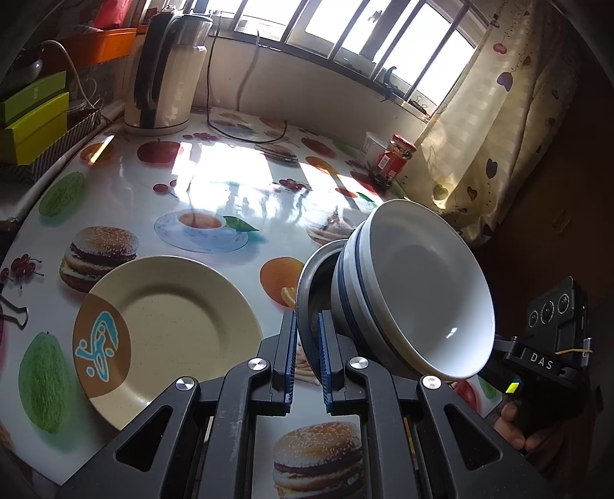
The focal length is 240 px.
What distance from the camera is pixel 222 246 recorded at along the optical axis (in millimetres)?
246

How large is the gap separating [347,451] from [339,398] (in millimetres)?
160

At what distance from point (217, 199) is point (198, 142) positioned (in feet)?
0.557

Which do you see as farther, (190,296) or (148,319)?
(190,296)

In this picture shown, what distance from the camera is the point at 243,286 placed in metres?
0.228

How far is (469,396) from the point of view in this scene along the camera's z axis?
246 mm

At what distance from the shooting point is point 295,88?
52.3 centimetres

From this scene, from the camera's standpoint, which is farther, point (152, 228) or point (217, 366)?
point (152, 228)

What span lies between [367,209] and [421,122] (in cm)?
51.2

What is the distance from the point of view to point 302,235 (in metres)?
0.310

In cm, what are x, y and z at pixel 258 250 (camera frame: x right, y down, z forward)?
(-5.3, -0.7, 26.3)

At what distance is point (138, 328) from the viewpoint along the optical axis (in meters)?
0.138

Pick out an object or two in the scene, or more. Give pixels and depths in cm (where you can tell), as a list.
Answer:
- white cup [370,148]: 54.3 cm
- red jar [397,157]: 47.5 cm
- kettle [165,77]: 25.1 cm
- glossy fruit-and-burger print cloth [215,180]: 31.0 cm
- grey plate [305,292]: 12.8 cm
- curtain [499,134]

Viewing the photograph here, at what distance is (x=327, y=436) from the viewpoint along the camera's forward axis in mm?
161

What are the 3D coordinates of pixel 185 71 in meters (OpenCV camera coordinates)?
(-0.207, -0.321, 0.272)

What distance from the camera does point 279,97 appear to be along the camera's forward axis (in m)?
0.535

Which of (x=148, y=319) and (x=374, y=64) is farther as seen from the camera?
(x=374, y=64)

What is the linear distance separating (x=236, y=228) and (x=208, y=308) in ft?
0.410
